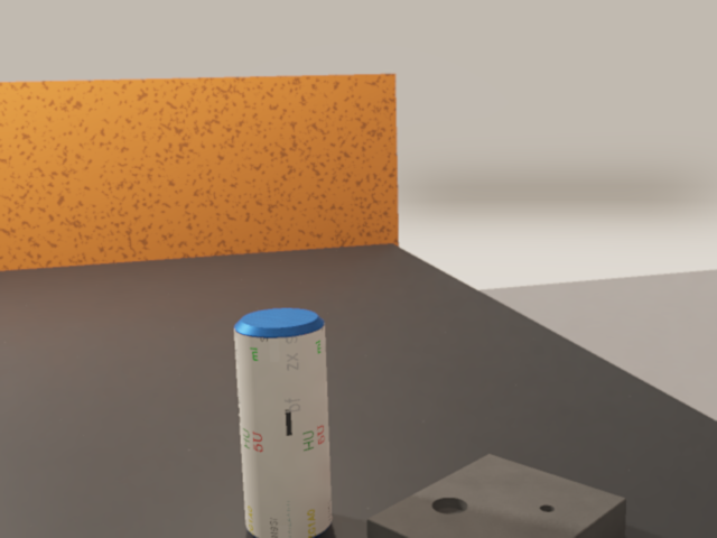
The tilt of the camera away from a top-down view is 79 deg.
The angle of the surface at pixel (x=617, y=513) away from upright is 1 deg.
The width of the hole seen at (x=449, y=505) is 21 mm.
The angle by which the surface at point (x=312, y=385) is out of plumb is 0 deg.
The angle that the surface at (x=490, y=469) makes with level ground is 0 deg.
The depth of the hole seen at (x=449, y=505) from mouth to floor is 7 mm.
